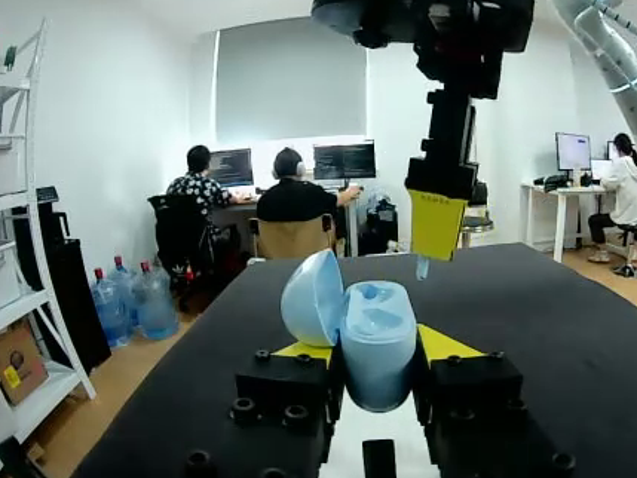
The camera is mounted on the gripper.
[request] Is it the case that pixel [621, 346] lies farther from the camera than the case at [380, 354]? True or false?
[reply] True.
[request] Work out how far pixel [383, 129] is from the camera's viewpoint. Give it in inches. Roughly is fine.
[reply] I'd estimate 104 in.
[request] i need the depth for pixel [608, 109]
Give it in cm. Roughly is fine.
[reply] Pixel [608, 109] sits about 206 cm away.
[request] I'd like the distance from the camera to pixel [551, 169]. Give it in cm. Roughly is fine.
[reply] Roughly 230 cm from the viewpoint.
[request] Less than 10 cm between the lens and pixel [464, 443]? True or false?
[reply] True.
